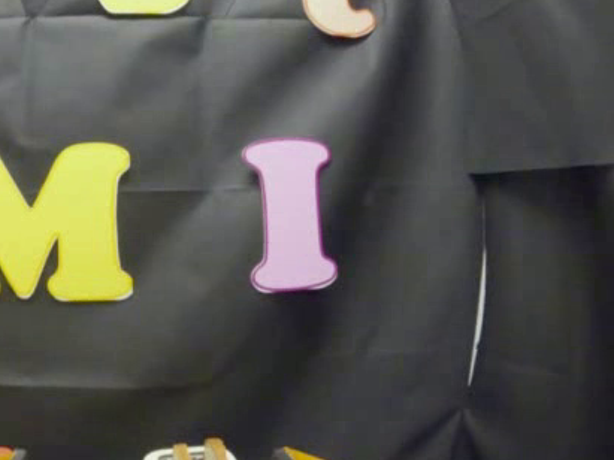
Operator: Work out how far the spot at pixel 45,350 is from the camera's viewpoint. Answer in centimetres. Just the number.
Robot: 70.4
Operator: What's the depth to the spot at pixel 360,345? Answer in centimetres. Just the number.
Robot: 91.3
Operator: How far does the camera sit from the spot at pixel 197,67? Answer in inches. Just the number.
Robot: 33.9
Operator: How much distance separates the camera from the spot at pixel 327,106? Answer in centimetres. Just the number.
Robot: 92.3
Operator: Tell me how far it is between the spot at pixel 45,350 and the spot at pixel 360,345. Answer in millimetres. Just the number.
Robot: 584
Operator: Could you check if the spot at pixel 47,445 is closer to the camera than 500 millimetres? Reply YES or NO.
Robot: NO
